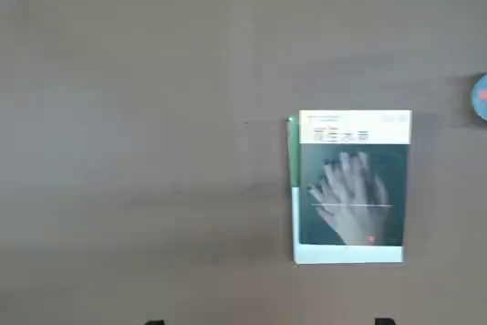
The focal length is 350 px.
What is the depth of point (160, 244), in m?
0.63
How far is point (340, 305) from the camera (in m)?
0.63
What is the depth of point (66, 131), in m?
0.61
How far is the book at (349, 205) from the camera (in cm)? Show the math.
Actual size ≈ 24.2 cm
Endpoints: (349, 110), (349, 262)
Apparent size = 262 − 110 = 152 px
Distance = focal length × actual size / apparent size = 350 × 24.2 / 152 = 55.7 cm
